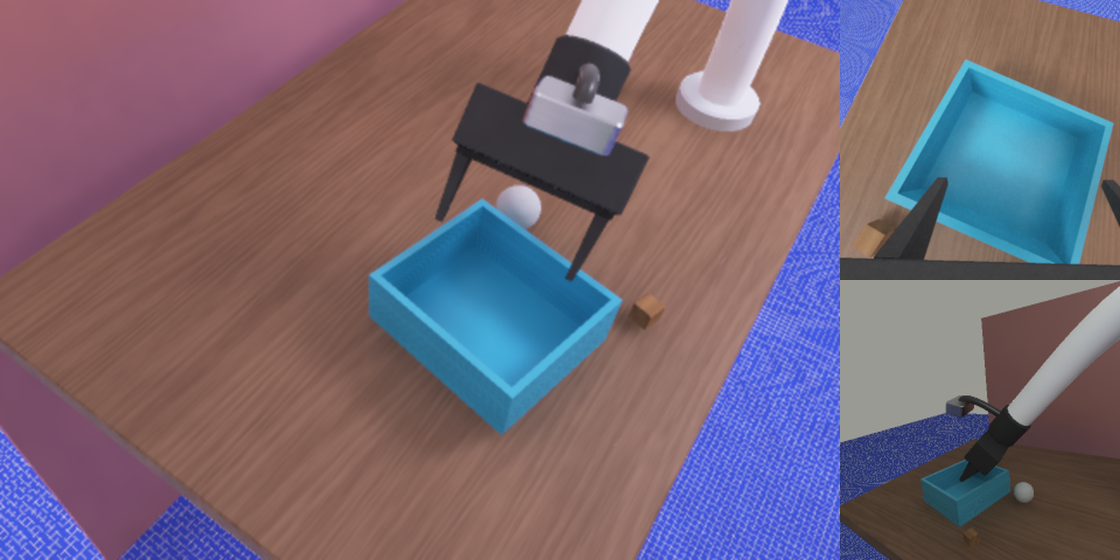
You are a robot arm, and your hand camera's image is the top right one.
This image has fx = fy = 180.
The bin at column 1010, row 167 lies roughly 7.7 cm from the fingertips.
